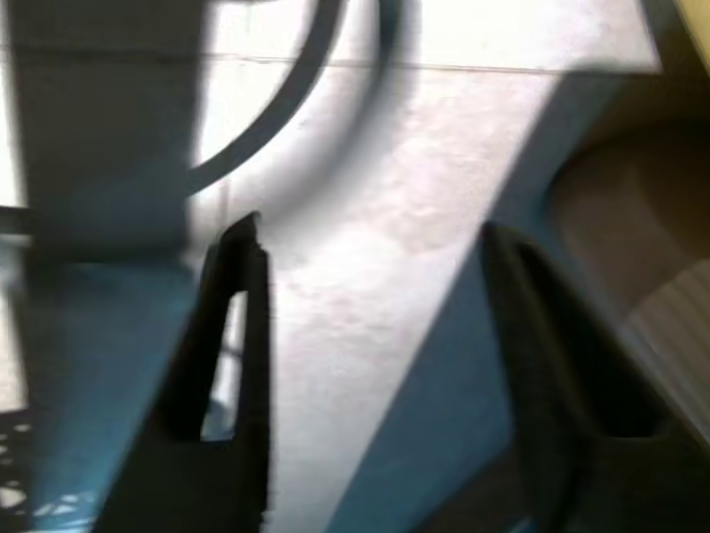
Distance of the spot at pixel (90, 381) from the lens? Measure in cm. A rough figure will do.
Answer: 42 centimeters
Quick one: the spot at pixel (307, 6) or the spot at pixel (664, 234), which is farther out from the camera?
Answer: the spot at pixel (664, 234)
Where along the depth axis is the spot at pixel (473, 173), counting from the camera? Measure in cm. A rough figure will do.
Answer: 41 centimeters
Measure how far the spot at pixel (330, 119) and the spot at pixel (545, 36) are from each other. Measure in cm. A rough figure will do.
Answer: 12 centimeters
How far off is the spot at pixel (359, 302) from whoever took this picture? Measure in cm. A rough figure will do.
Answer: 46 centimeters
